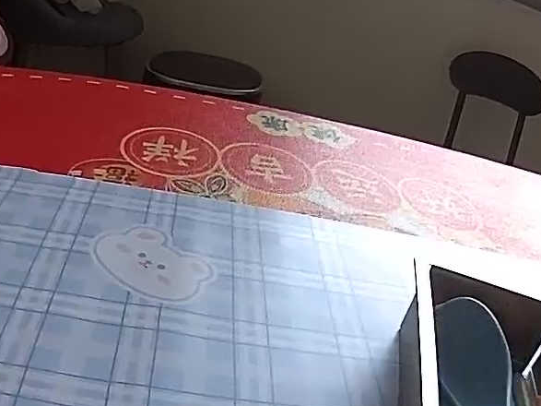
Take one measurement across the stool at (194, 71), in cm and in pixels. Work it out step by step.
True span ≈ 22.6 cm
Endpoints: (146, 63), (262, 83)
Apparent span = √((262 − 146)² + (83 − 63)²) = 118 px
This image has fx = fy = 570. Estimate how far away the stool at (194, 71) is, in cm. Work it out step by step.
Distance from the camera = focal length × true span / apparent span = 570 × 22.6 / 118 = 109.2 cm
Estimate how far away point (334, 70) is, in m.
1.194
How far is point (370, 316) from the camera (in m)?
0.295
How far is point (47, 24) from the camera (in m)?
0.815
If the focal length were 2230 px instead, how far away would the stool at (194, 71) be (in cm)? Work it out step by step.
Distance from the camera = focal length × true span / apparent span = 2230 × 22.6 / 118 = 427.1 cm
